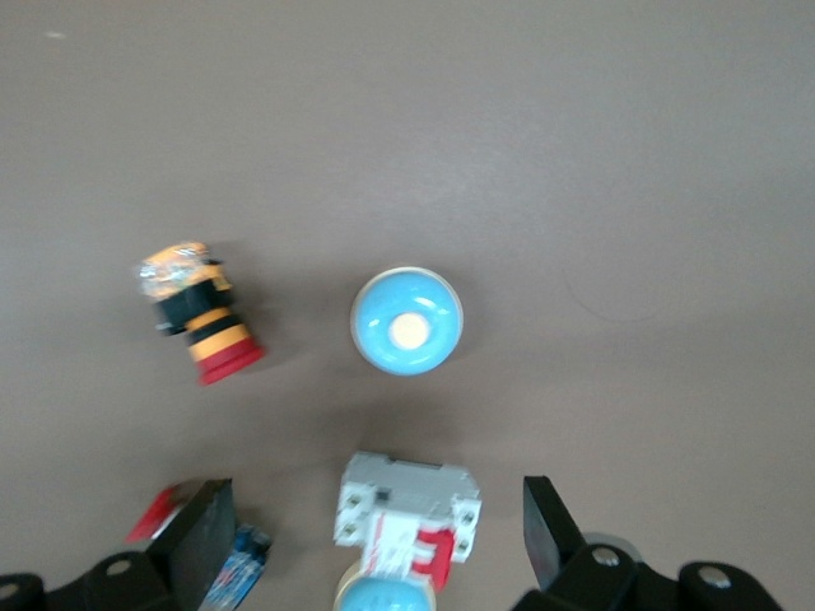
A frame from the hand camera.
Input: How far does the circuit breaker at (x=405, y=516) sit to either side of the jaws (centimetres)? A rough figure will do.
Output: right 1
